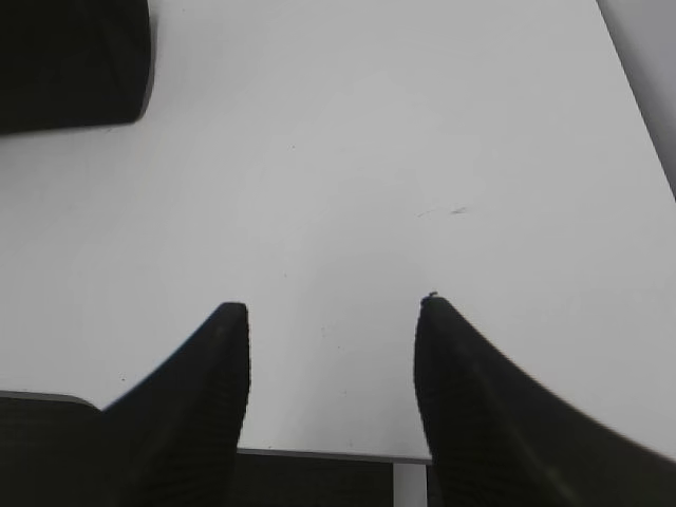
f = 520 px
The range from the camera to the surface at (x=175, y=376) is 85 millimeters.
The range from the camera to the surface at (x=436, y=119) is 440 millimeters.
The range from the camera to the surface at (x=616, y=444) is 68 millimeters.
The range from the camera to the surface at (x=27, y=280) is 353 millimeters.
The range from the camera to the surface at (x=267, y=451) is 300 millimeters.
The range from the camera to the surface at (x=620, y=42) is 494 millimeters.
